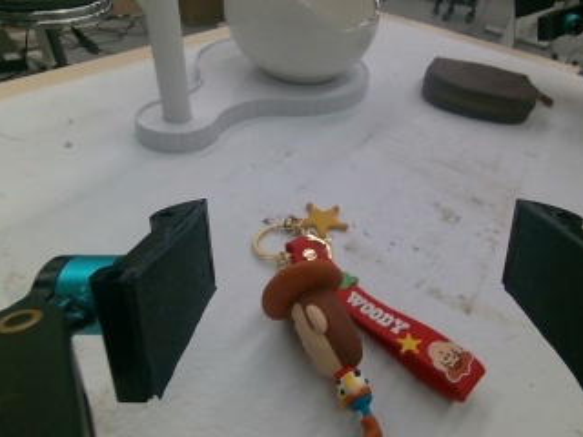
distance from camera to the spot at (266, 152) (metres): 0.291
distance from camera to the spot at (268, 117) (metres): 0.332
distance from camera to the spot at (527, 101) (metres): 0.345
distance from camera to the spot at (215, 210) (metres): 0.239
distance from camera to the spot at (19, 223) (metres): 0.221
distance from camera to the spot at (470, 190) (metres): 0.273
